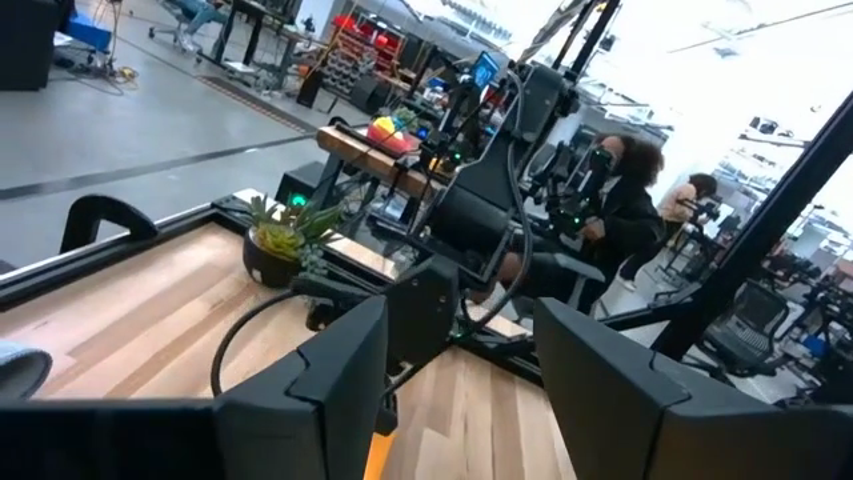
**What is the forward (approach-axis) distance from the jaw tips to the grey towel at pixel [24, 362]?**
about 12.1 cm

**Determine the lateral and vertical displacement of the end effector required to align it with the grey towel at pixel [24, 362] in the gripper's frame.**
25.4 cm to the left and 10.0 cm down

